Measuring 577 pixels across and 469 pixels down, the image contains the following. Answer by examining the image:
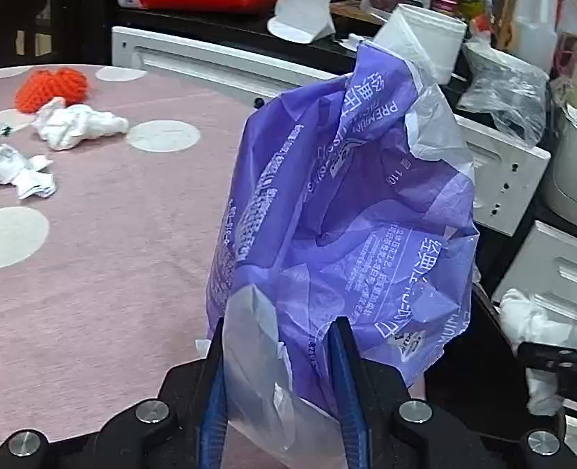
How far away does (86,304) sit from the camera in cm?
22.3

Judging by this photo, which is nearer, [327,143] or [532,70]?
[327,143]

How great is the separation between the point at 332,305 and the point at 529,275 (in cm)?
62.7

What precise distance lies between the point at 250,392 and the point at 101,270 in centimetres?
18.0

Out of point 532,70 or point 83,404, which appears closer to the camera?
point 83,404

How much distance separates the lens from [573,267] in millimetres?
576

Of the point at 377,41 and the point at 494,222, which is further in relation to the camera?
the point at 494,222

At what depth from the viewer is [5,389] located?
0.170 meters

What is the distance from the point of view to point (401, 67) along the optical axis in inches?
5.15

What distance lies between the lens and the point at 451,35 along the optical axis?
503 mm

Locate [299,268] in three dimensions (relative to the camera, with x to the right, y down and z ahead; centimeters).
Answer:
(0.3, 1.0, 12.2)

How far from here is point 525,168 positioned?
0.528 metres

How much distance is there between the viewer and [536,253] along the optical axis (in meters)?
0.591

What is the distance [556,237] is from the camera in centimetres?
56.2

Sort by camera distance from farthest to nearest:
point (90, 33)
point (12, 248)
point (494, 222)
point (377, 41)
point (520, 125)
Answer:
point (90, 33) → point (494, 222) → point (377, 41) → point (520, 125) → point (12, 248)

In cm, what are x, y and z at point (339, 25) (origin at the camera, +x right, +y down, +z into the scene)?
(9.0, -36.6, 68.6)

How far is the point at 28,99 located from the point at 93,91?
90mm

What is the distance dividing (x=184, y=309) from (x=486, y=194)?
0.496 metres

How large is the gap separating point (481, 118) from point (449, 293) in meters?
0.494

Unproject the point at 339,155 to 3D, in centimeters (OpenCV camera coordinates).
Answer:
(1.5, -2.3, 12.4)

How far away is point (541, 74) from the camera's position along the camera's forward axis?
1.554 feet

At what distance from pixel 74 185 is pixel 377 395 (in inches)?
11.86

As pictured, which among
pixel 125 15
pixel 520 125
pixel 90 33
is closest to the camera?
pixel 520 125
